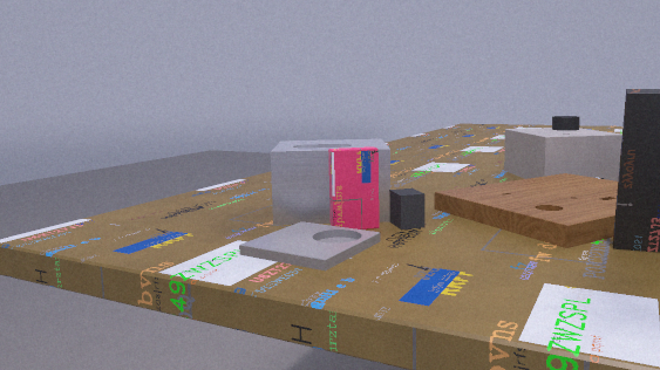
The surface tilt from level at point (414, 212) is 90°.
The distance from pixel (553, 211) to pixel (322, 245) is 22 centimetres.
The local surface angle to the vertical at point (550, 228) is 1°.
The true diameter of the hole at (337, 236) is 4 centimetres.
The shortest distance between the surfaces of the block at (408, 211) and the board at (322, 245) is 4 centimetres.
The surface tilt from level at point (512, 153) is 90°.
